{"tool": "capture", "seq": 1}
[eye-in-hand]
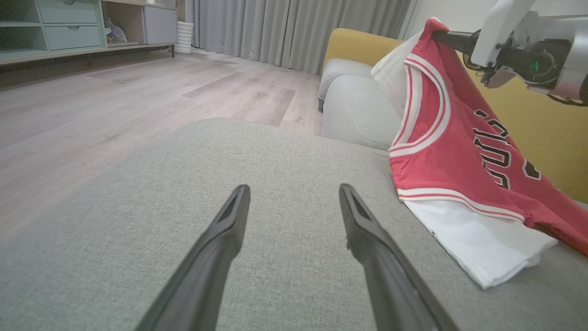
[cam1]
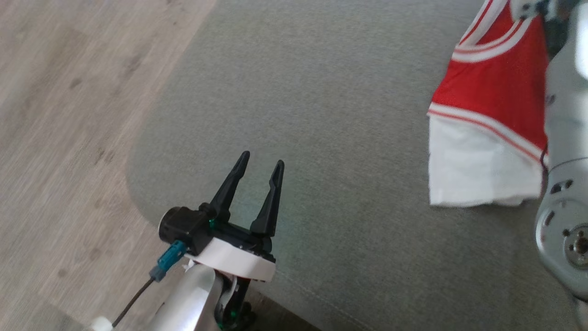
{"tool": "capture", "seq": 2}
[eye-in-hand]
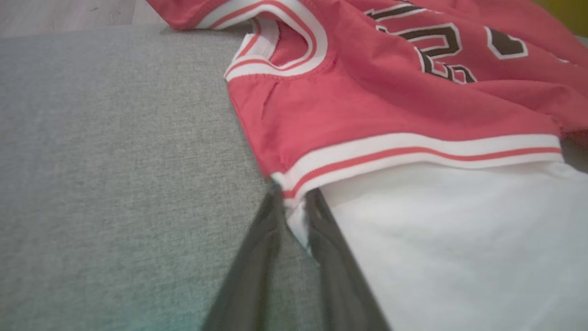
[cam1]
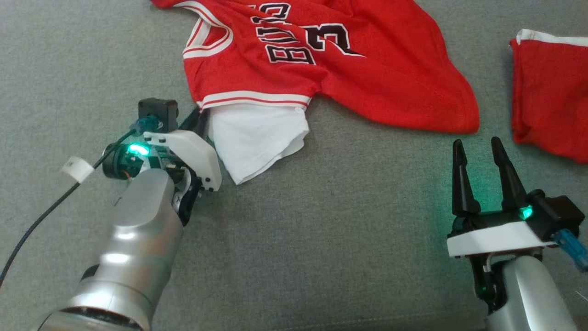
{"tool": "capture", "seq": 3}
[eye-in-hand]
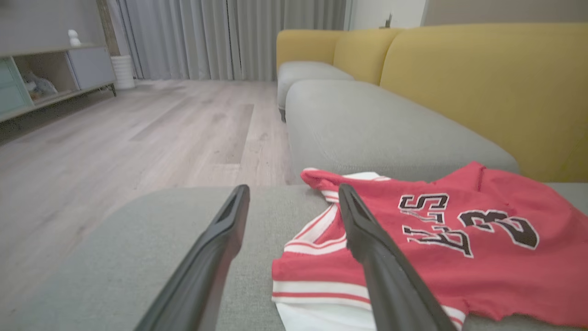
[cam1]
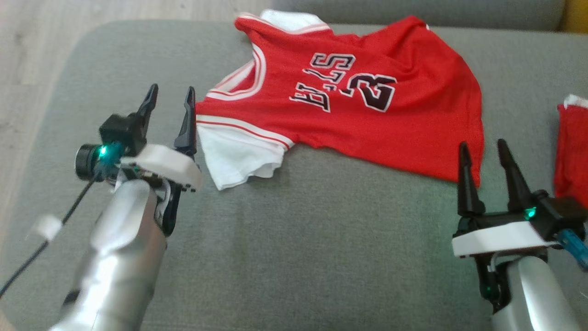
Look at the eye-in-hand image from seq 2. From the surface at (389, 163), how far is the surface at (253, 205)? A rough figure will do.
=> ~64 millimetres
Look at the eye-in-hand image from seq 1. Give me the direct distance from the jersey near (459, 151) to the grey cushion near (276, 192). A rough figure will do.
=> ~246 millimetres
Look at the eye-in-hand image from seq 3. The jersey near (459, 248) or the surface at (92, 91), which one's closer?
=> The jersey near (459, 248)
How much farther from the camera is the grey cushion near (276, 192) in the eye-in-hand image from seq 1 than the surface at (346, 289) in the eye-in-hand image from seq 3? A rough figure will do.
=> 68 millimetres
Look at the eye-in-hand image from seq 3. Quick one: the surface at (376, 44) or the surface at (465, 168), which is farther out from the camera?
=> The surface at (376, 44)
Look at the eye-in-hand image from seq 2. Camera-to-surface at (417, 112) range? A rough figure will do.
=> ~129 millimetres
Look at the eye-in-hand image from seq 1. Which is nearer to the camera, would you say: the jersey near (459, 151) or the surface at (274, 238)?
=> The surface at (274, 238)
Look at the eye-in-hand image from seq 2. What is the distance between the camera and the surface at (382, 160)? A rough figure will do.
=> ~101 millimetres
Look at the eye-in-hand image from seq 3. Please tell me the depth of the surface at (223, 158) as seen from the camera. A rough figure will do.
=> ~1214 millimetres
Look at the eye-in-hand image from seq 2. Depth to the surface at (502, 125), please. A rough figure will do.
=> ~121 millimetres
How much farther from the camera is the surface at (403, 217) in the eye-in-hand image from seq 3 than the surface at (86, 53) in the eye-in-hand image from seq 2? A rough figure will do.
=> 138 millimetres
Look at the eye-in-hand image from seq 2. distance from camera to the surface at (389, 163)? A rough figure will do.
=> ~101 millimetres
